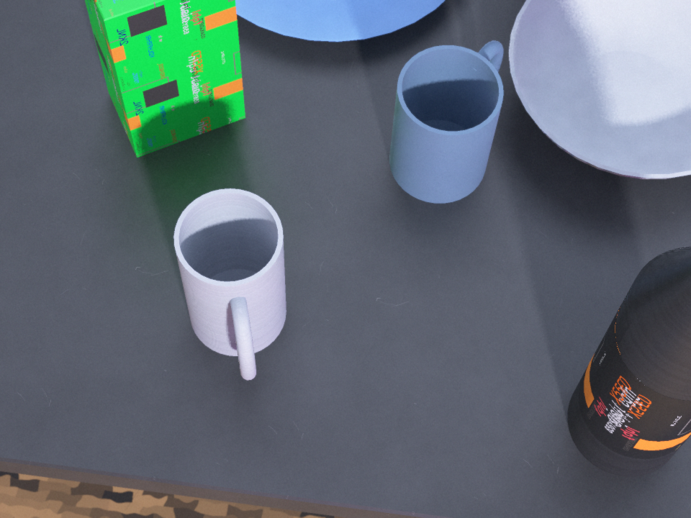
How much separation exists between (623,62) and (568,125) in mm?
74

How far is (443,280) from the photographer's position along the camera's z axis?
903 millimetres

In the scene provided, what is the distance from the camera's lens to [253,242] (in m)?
0.855

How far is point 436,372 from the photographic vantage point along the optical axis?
2.866 ft

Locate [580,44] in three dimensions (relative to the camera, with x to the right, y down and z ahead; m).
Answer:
(0.178, -0.162, 0.983)

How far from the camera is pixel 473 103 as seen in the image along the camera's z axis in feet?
3.012

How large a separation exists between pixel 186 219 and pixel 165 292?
0.112m

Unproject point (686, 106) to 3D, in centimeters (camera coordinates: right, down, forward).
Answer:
(25.3, -11.3, 96.4)

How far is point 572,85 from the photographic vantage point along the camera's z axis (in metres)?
0.970

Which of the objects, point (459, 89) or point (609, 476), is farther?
point (459, 89)

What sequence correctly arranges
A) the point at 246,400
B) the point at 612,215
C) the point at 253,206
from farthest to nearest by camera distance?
the point at 612,215, the point at 246,400, the point at 253,206

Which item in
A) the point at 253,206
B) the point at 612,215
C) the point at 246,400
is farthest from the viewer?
the point at 612,215

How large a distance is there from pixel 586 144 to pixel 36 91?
406 millimetres

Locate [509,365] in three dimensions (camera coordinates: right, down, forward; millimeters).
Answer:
(111, 72, 877)

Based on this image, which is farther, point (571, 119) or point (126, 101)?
point (571, 119)

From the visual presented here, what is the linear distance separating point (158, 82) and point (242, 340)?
0.199m

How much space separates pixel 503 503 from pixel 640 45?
373 millimetres

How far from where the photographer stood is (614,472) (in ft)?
2.763

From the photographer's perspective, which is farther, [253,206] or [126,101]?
[126,101]

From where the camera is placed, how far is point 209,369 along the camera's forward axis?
87.1 cm

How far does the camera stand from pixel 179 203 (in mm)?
924

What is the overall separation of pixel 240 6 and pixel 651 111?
316 mm

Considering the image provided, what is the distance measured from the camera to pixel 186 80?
88.1 cm
